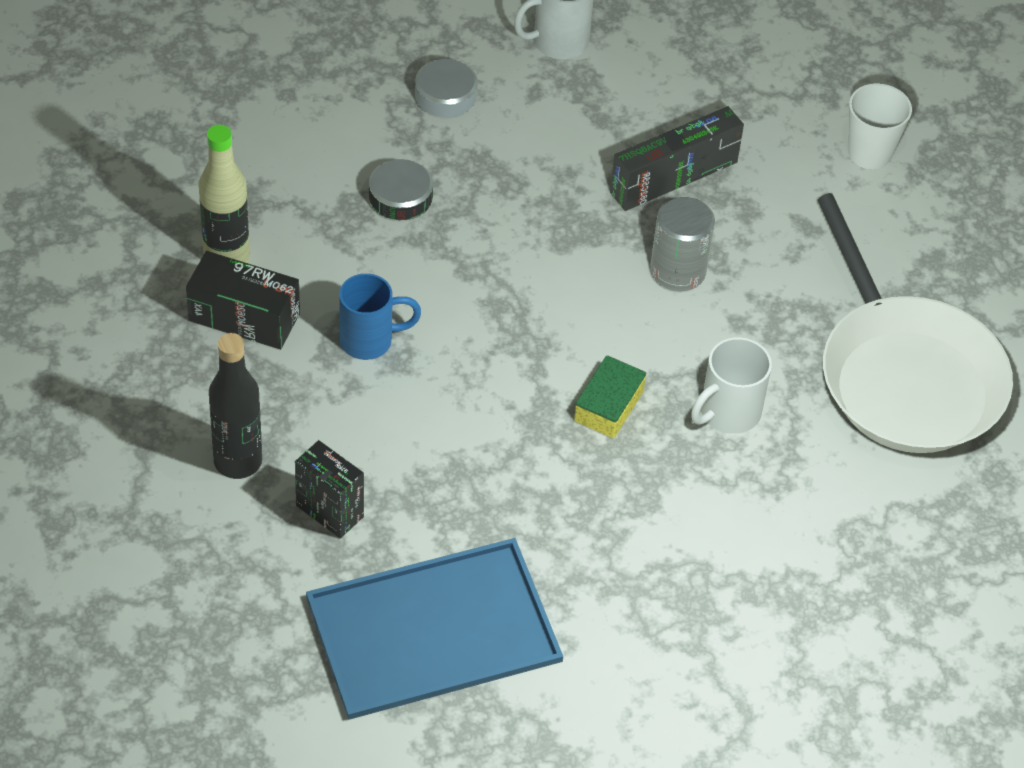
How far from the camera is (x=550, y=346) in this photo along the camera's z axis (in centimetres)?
334.6

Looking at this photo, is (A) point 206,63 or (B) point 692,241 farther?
(A) point 206,63

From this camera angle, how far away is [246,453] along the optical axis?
10.371 feet

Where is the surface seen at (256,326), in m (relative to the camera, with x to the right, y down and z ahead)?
(-0.322, -0.073, 3.300)

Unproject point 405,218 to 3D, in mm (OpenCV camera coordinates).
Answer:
(-141, -218, 3453)

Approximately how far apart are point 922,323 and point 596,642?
64.7 cm

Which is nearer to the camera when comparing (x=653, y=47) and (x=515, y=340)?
(x=515, y=340)

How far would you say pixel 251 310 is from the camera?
3277 mm

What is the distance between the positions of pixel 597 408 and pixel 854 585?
0.384 meters

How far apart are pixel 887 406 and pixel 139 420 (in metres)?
0.939

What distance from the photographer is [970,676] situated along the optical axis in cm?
307.7

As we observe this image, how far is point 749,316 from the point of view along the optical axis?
3391mm

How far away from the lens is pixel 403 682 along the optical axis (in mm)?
3033

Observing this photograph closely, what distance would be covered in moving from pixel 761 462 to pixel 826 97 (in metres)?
0.639

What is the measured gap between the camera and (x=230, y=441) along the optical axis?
3136 millimetres

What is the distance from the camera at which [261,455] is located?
10.505 feet

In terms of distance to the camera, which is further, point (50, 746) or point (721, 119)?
point (721, 119)
